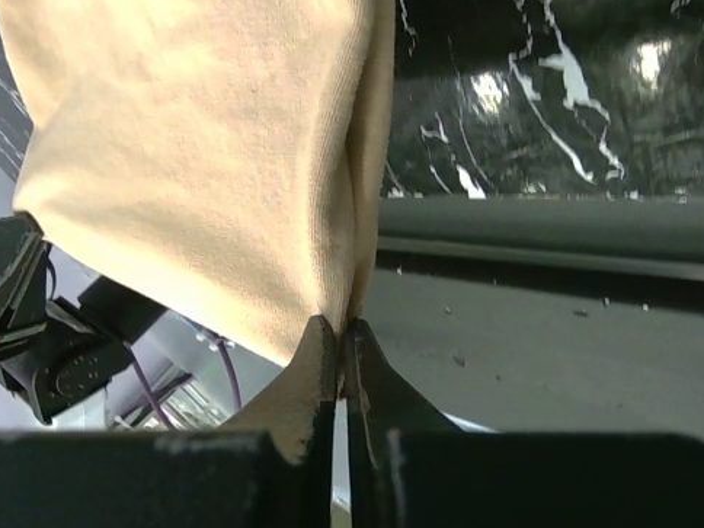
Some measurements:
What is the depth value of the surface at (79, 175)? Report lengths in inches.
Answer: 10.0 inches
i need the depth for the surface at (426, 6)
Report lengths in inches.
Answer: 6.1 inches
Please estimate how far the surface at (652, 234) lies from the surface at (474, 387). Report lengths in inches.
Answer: 6.0 inches
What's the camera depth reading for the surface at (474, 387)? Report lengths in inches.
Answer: 11.6 inches
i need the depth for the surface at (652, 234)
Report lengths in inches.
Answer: 6.5 inches
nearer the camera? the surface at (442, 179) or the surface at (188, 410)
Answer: the surface at (442, 179)
